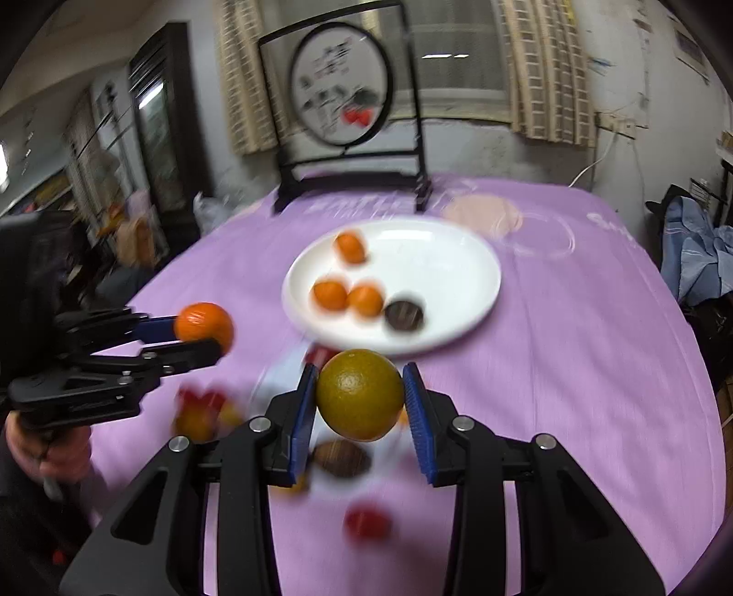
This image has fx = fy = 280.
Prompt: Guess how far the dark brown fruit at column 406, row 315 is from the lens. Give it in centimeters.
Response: 26.9

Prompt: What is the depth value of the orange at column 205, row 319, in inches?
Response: 6.2

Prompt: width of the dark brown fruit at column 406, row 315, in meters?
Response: 0.038

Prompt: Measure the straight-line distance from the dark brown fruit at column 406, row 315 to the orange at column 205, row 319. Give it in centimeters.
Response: 18.0

